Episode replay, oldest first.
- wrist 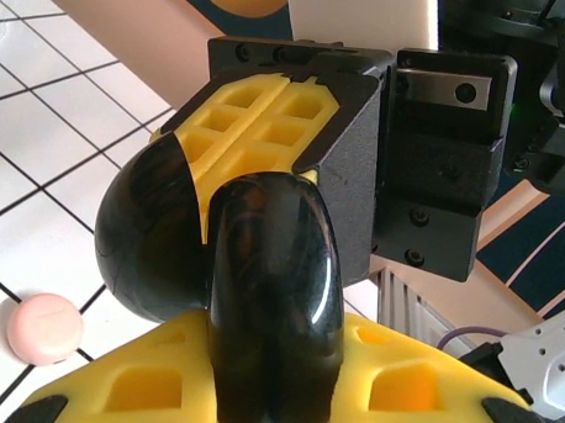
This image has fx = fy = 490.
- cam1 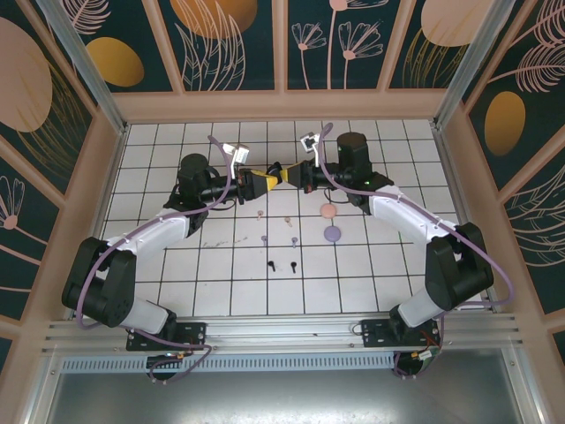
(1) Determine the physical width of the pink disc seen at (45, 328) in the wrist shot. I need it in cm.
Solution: 4.6cm
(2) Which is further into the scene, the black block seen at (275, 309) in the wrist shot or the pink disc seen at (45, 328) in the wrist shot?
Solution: the pink disc
